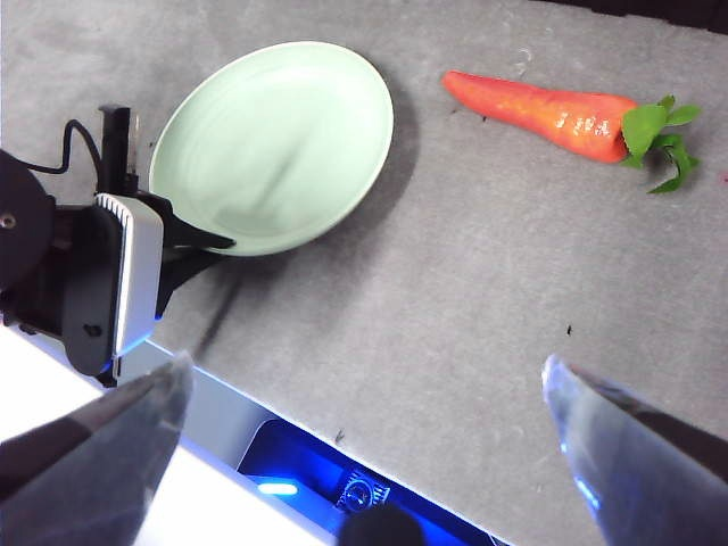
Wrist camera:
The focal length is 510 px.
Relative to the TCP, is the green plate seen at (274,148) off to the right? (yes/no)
No.
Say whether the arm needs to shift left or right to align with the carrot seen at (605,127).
Right, no doubt.
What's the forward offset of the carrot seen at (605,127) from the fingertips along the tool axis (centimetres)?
20 centimetres.
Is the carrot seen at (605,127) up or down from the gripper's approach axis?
It's up in the gripper's frame.
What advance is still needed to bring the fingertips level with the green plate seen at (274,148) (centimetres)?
Close to 32 centimetres.
